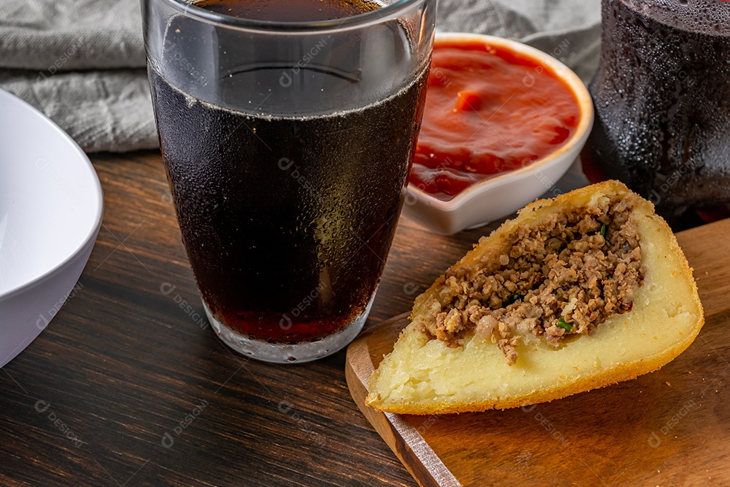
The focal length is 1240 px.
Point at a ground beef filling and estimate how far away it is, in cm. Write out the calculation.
Location: (545, 281)
Edge pixels: (429, 333), (637, 239)
Apparent size = √((637 - 429)² + (333 - 239)²) = 228 px
Physical size ≈ 5.9 cm
Distance from the camera = focal length × physical size / apparent size = 1240 × 5.9 / 228 = 32.1 cm
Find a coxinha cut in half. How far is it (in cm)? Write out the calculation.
Location: (547, 310)
Edge pixels: (370, 388), (678, 248)
Apparent size = √((678 - 370)² + (388 - 248)²) = 338 px
Physical size ≈ 8.6 cm
Distance from the camera = focal length × physical size / apparent size = 1240 × 8.6 / 338 = 31.6 cm
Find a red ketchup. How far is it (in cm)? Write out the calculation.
Location: (487, 116)
Edge pixels: (409, 179), (554, 74)
Apparent size = √((554 - 409)² + (179 - 74)²) = 179 px
Physical size ≈ 5.5 cm
Distance from the camera = focal length × physical size / apparent size = 1240 × 5.5 / 179 = 38.1 cm
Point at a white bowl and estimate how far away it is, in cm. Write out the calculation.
Location: (512, 182)
Edge pixels: (449, 233), (571, 71)
Apparent size = √((571 - 449)² + (233 - 71)²) = 203 px
Physical size ≈ 5.9 cm
Distance from the camera = focal length × physical size / apparent size = 1240 × 5.9 / 203 = 36.0 cm
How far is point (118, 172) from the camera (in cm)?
39.4
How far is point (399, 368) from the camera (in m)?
0.31
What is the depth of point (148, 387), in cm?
32.3
